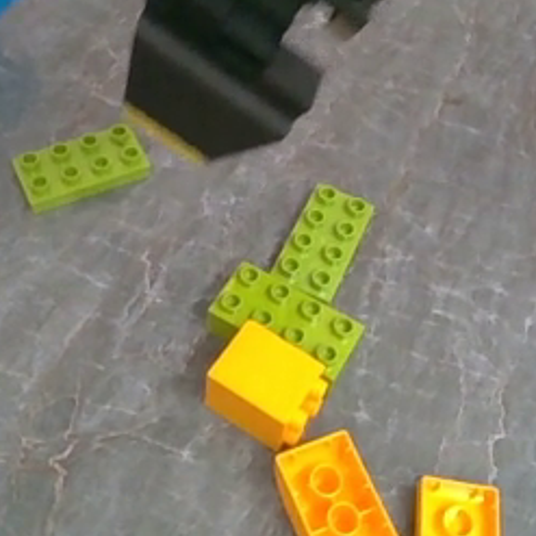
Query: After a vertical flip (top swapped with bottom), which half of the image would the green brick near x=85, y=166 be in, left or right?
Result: left
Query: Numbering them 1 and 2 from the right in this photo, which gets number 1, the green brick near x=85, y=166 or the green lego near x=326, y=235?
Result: the green lego
